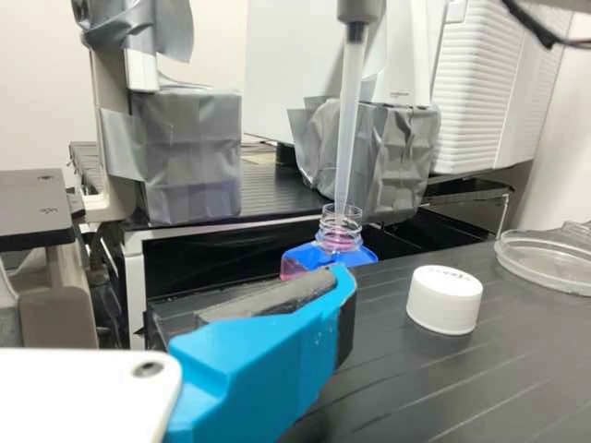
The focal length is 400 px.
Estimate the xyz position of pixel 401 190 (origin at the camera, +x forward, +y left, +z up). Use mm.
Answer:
(447, -117, 35)

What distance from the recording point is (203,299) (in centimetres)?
24.6

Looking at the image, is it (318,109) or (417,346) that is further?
(318,109)

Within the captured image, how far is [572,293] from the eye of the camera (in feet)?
0.952

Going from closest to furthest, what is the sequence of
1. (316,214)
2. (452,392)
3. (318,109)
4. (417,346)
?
(452,392) → (417,346) → (316,214) → (318,109)

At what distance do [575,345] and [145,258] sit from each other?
32.4cm

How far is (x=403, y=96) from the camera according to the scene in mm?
428

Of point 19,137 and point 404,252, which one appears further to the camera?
point 19,137

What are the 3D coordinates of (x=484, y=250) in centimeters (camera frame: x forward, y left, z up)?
(36.5, -17.0, -2.6)

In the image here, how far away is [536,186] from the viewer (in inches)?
27.37

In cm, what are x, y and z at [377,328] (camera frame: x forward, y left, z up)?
(22.7, -4.6, -6.0)

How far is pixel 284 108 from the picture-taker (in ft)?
2.041

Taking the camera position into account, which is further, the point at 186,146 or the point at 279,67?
the point at 279,67

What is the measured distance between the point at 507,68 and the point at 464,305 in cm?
38.1

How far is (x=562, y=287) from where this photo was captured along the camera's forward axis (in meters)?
0.292

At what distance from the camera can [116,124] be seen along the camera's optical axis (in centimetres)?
31.8

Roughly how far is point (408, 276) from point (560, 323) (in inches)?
3.74

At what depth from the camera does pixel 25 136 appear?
0.964 metres

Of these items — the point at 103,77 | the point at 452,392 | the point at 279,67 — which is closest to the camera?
the point at 452,392

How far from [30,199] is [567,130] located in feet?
2.397

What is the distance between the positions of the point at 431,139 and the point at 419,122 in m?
0.032

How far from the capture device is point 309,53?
571 millimetres

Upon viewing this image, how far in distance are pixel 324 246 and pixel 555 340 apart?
16.6cm
